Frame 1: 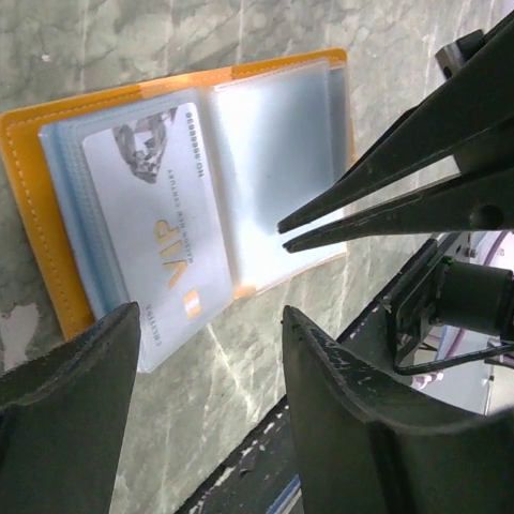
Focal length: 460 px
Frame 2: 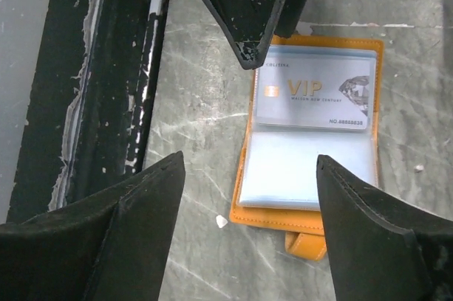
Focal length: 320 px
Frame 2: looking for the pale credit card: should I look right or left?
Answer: right
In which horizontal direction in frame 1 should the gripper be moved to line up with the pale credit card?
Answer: left
